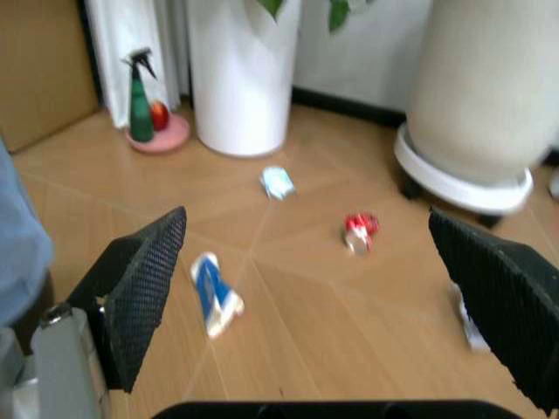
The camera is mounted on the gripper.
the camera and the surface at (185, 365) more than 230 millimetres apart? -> yes
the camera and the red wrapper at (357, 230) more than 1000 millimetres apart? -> no
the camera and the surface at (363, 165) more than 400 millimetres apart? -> yes
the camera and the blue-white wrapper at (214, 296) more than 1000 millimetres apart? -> no
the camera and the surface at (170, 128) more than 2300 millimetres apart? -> no
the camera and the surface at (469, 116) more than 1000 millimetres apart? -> no
